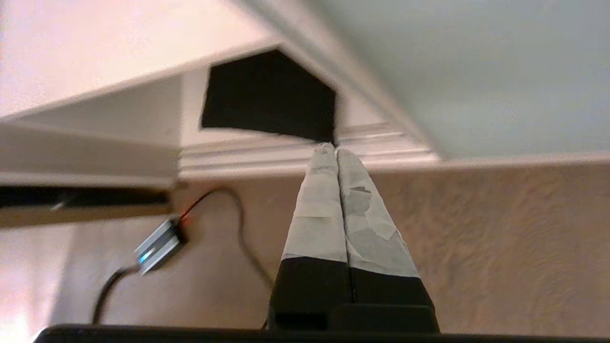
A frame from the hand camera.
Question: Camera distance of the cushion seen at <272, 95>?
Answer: 801 mm

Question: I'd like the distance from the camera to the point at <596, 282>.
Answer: 612 mm

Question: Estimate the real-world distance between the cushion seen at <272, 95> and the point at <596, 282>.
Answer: 823 mm

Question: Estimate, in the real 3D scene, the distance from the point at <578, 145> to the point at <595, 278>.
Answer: 328 mm

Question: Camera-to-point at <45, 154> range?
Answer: 715 mm

